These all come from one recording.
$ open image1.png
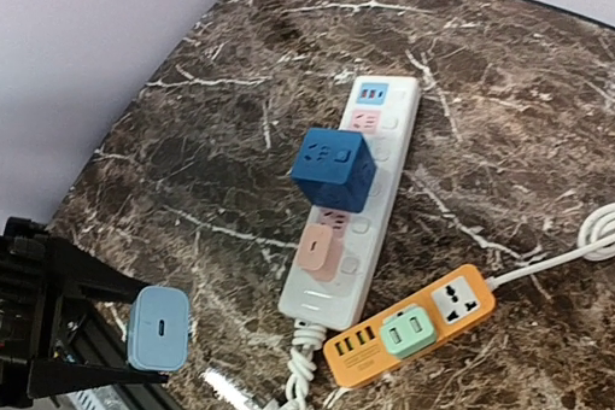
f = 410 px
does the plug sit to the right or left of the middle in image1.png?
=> right
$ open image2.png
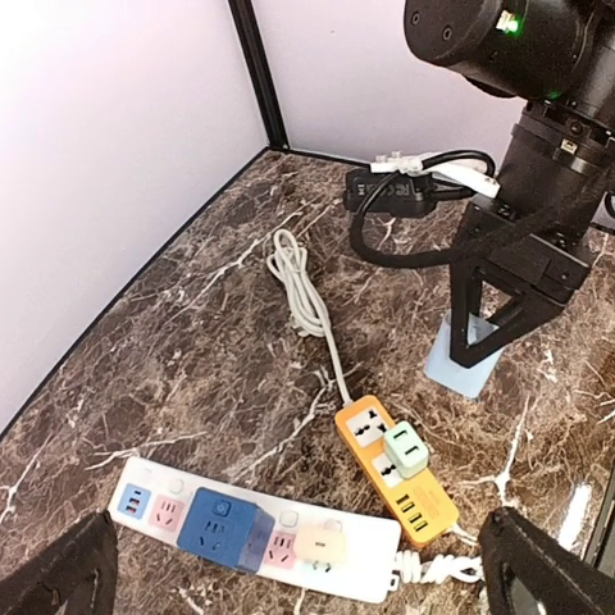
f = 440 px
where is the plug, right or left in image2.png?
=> right
